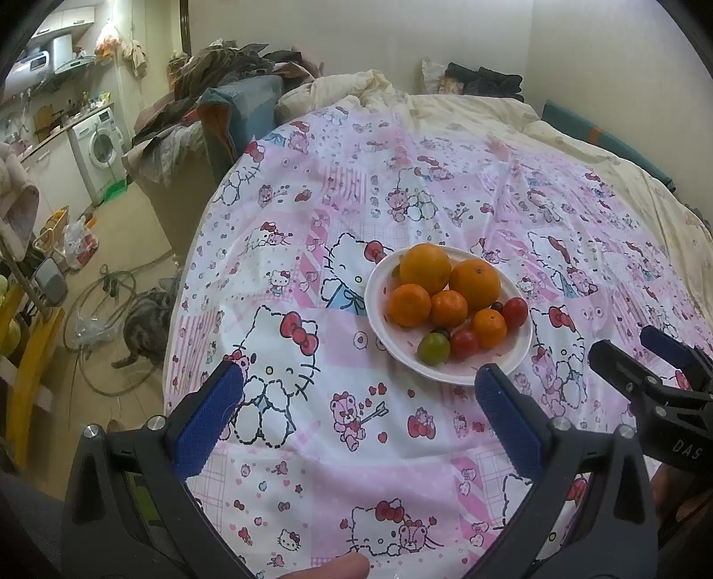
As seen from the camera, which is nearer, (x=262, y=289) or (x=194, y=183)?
(x=262, y=289)

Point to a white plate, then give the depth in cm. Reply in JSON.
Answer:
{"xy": [379, 285], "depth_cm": 31.1}

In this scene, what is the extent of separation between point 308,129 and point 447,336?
0.479 meters

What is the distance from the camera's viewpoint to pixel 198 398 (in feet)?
0.247

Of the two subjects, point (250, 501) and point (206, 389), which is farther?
point (250, 501)

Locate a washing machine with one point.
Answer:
(100, 142)

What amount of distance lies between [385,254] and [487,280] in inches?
5.42

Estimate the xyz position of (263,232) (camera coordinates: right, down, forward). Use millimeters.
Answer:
(-128, -72, 351)

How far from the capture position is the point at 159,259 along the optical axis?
103.6 centimetres

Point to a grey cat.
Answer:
(145,318)

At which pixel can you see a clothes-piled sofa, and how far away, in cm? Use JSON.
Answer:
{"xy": [223, 102], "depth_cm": 32.7}

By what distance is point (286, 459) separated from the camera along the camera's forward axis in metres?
0.178

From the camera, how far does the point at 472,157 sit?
0.589 m

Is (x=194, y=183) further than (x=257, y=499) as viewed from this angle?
Yes

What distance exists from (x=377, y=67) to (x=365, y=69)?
7.3 cm

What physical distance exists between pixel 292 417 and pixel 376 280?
17.4cm

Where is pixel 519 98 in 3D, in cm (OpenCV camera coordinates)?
(91.5, -106.5, 108.3)

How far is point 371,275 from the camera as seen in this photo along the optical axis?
0.307 meters

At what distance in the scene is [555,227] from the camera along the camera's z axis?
41.1cm

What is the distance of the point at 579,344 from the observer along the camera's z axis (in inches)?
9.92

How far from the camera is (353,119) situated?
628mm
